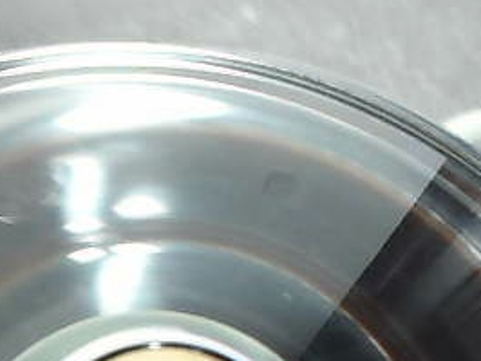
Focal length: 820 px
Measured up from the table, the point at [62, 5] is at 0.00 m.
